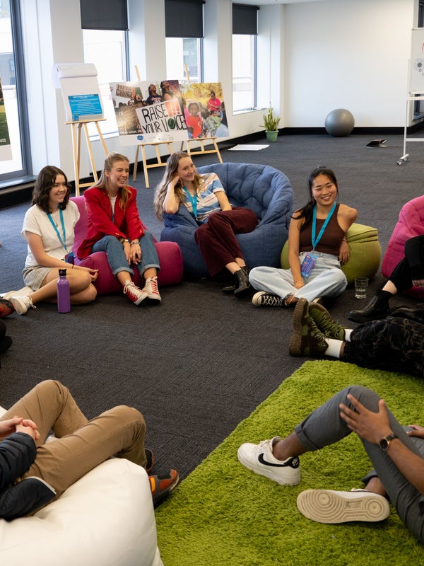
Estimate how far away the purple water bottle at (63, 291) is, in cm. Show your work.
Edge pixels: (63, 268), (64, 313)
Actual span ≈ 29.2 cm
Apparent span = √((64 - 63)² + (313 - 268)²) = 45 px
Focal length ≈ 740 px
Depth = focal length × actual span / apparent span = 740 × 29.2 / 45 = 480.2 cm
